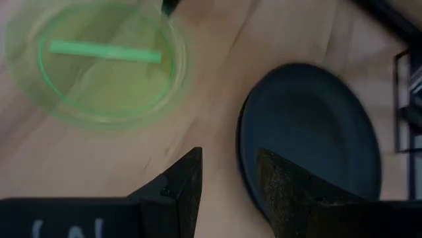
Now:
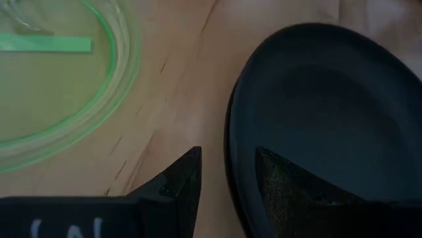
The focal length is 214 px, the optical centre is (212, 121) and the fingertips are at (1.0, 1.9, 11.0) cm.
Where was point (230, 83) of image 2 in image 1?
[244, 92]
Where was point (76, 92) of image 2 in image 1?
[152, 90]
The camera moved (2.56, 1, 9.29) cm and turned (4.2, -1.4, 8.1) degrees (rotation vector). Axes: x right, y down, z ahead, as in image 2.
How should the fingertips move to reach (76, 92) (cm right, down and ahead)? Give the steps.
Match in image 1: (152, 90)
Lens distortion: small
With the camera's turn undone = (152, 90) rotated by (-4.2, 1.4, -8.1) degrees = (155, 114)
Disparity in x = 155 - 76 = 79 px
Pixels from centre = 155 - 212 = -57 px
Depth = (focal length * move right - pixels from centre * move ahead) / disparity = (214 * 2.56 - (-57) * 9.29) / 79 = (547.84 - (-529.53)) / 79 = 1077.37 / 79 = 13.6 cm
Right of the camera = (x - centre x) * depth / focal length = (76 - 212) * 13.6 / 214 = -8.6 cm
Down from the camera = (y - centre y) * depth / focal length = (92 - 121) * 13.6 / 214 = -1.8 cm
Offset = (right, down, depth) - fingertips = (-8.6, -1.8, 13.6) - (1.0, 1.9, 11.0) = (-9.6, -3.7, 2.6) cm
Between the fingers? no
